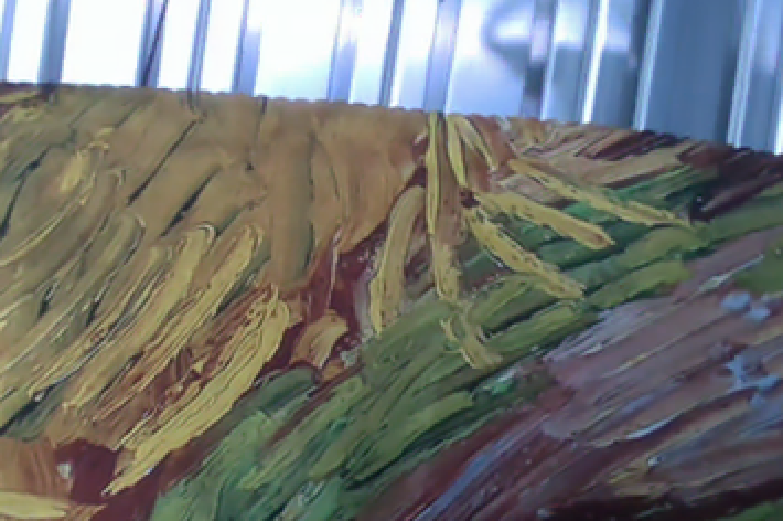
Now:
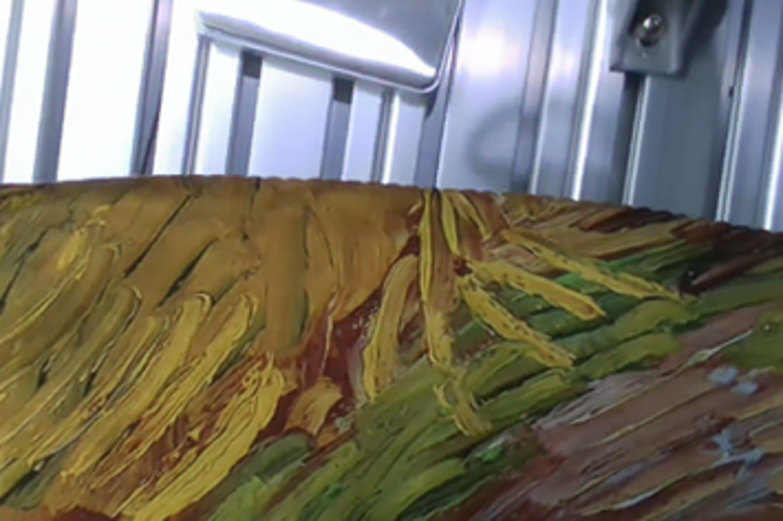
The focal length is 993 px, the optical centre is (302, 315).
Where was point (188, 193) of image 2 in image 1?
[193, 117]
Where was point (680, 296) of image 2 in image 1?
[690, 223]
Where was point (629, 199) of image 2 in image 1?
[638, 124]
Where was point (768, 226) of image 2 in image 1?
[778, 150]
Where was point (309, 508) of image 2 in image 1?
[316, 438]
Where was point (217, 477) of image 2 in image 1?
[220, 412]
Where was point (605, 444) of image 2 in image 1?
[616, 371]
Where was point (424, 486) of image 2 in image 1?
[433, 414]
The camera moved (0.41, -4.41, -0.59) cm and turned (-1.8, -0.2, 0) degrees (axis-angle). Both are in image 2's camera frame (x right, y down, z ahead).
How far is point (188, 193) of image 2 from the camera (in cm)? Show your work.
Match in image 1: (193, 117)
Lens distortion: small
Without the rotation = (193, 117) rotated by (1.8, 0.2, 0) degrees = (196, 84)
Shift in y = 84 − 193 = -109 px
Pixels from centre = 84 − 315 = -231 px
Depth = (focal length × move down − pixels from centre × move ahead) / shift = (993 × (-4.41) − (-231) × (-0.59)) / (-109) = (-4379.13 − 136.29) / (-109) = -4515.42 / (-109) = 41.4 cm
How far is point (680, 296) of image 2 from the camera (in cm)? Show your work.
Match in image 1: (690, 223)
Lens distortion: small
Without the rotation = (690, 223) rotated by (1.8, 0.2, 0) degrees = (695, 191)
Shift in y = 191 − 296 = -105 px
Pixels from centre = 191 − 315 = -124 px
Depth = (focal length × move down − pixels from centre × move ahead) / shift = (993 × (-4.41) − (-124) × (-0.59)) / (-105) = (-4379.13 − 73.16) / (-105) = -4452.29 / (-105) = 42.4 cm
